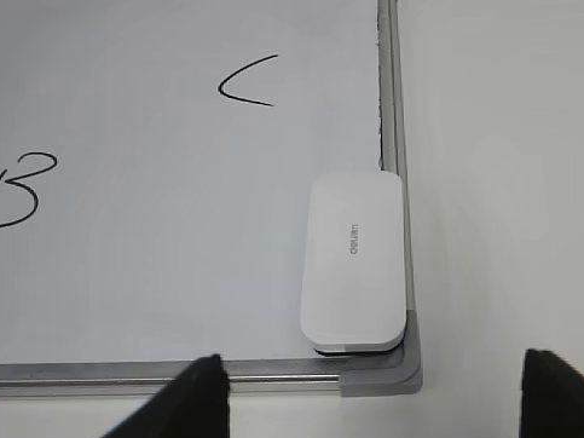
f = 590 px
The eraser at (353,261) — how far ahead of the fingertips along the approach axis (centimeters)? 22.3 cm
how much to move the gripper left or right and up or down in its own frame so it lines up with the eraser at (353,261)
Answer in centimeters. left by 0.7 cm; down by 6.9 cm
